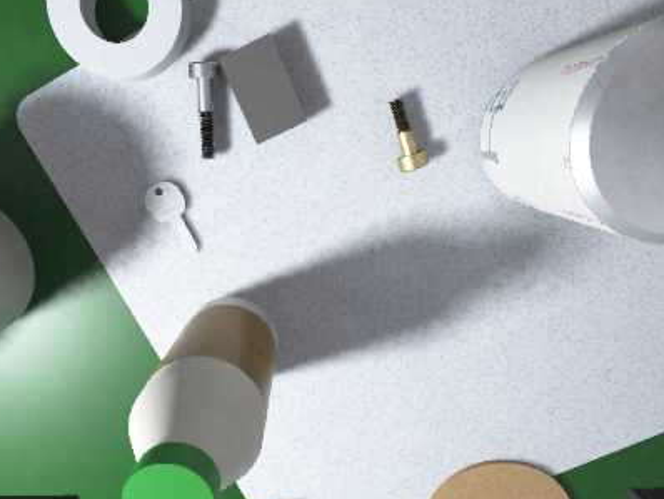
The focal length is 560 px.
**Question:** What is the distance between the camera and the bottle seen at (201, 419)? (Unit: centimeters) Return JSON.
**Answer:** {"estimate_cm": 19.0}

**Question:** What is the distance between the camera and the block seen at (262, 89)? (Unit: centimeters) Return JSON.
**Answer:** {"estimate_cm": 27.4}

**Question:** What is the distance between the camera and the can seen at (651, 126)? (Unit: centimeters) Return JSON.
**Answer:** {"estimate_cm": 19.0}

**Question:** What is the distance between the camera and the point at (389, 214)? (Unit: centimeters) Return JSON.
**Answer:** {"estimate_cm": 30.3}

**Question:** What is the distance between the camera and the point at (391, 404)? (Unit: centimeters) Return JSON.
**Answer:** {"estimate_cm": 32.4}

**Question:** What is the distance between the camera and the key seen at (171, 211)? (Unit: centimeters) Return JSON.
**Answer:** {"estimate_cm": 29.4}

